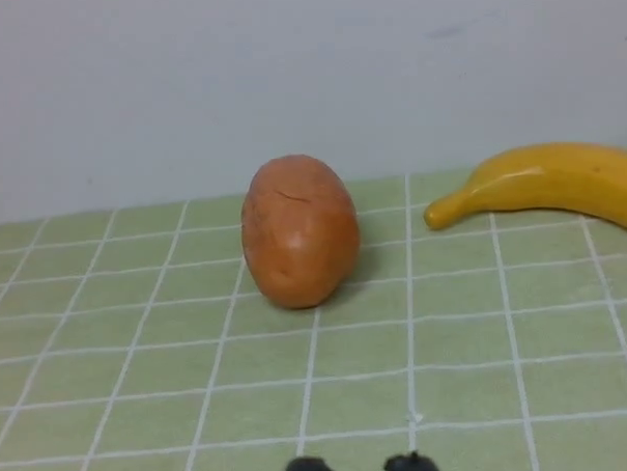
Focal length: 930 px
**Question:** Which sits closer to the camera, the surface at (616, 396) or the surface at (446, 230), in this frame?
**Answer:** It looks like the surface at (616, 396) is nearer.

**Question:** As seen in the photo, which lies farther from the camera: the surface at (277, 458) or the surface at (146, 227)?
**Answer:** My answer is the surface at (146, 227).

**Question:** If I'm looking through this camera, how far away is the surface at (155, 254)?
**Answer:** I'd estimate 53.3 cm.

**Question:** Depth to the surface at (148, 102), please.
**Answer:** About 55.1 cm.

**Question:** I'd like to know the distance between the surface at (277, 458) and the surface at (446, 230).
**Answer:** Best guess: 18.5 cm.

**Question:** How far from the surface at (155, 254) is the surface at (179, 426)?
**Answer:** ~15.2 cm

